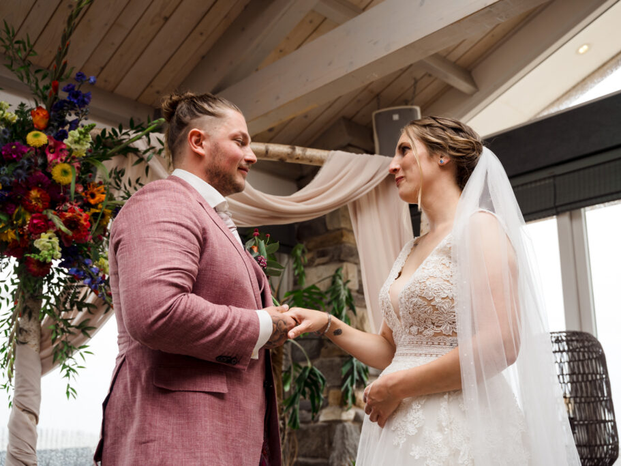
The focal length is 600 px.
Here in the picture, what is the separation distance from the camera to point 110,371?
169 inches

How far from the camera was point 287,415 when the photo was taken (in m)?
4.81

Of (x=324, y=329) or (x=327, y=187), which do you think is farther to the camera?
(x=327, y=187)

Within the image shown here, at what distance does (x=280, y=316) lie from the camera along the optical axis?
4.58ft

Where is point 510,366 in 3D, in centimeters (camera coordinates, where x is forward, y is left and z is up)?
(166, -56, -37)

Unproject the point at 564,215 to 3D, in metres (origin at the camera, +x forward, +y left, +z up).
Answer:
(4.29, -1.82, 0.12)

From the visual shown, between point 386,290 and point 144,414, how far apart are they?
98 centimetres

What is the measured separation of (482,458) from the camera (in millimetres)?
1510

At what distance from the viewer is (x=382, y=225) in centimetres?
394

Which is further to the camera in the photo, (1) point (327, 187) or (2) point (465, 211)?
(1) point (327, 187)

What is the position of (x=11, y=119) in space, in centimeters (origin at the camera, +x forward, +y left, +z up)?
(248, 122, 46)

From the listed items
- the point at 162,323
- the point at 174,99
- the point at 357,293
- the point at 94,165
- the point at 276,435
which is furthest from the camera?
the point at 357,293

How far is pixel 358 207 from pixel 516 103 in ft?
5.96

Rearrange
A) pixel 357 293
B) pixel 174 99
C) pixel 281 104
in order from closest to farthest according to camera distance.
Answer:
pixel 174 99 → pixel 281 104 → pixel 357 293

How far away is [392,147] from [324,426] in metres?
2.25

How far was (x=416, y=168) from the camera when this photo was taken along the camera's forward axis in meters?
2.01

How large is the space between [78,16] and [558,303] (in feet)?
12.3

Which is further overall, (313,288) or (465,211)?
(313,288)

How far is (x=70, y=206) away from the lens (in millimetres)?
2413

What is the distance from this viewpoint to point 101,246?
2.66 m

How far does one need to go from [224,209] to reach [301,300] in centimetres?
266

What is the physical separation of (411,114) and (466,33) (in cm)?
160

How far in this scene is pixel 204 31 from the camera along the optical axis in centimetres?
417
